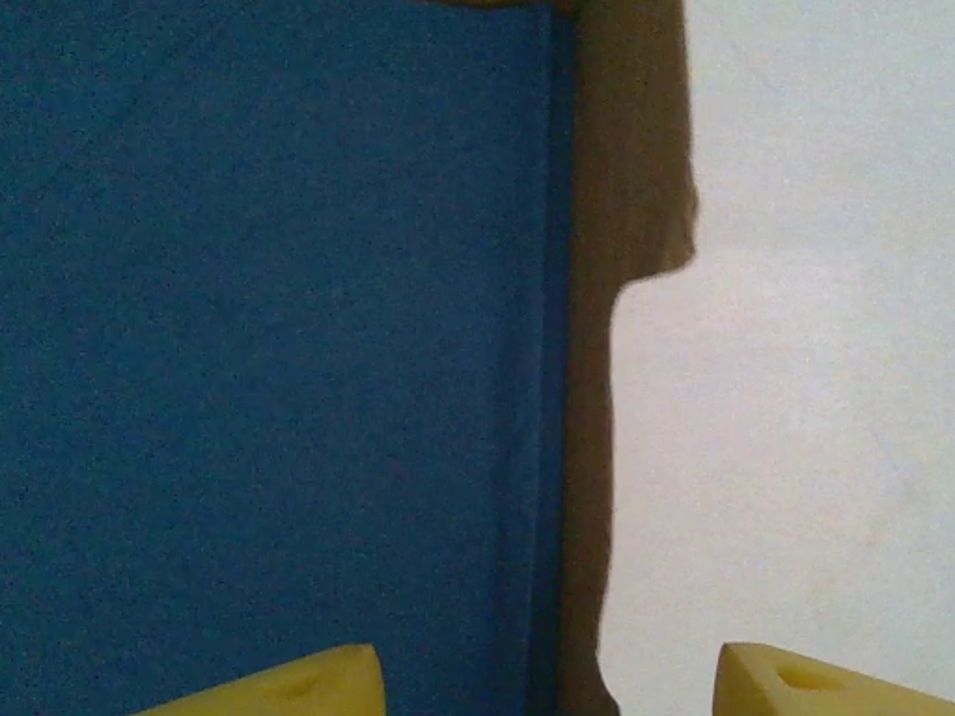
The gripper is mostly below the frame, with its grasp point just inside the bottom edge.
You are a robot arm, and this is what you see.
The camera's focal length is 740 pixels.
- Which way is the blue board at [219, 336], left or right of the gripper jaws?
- Left.
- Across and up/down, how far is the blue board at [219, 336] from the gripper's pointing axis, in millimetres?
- Left: 66 millimetres and up: 21 millimetres.
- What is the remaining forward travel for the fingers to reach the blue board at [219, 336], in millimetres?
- 69 millimetres.
